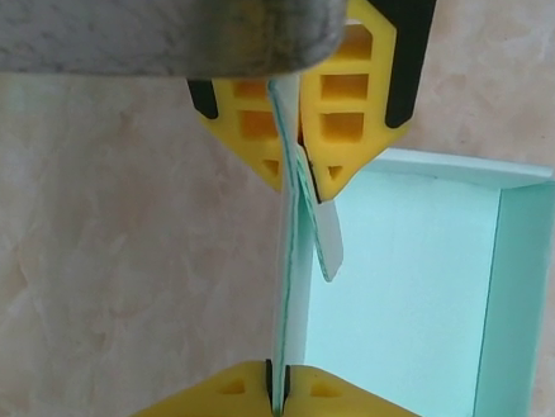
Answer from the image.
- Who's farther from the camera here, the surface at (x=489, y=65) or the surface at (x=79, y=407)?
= surface at (x=79, y=407)
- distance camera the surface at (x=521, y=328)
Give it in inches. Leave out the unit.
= 9.4
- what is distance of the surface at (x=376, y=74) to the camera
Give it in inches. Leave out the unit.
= 4.2
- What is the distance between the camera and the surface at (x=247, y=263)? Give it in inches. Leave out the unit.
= 12.4
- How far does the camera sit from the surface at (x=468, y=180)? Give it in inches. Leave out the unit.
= 9.9
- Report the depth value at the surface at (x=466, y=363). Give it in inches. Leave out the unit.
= 10.3
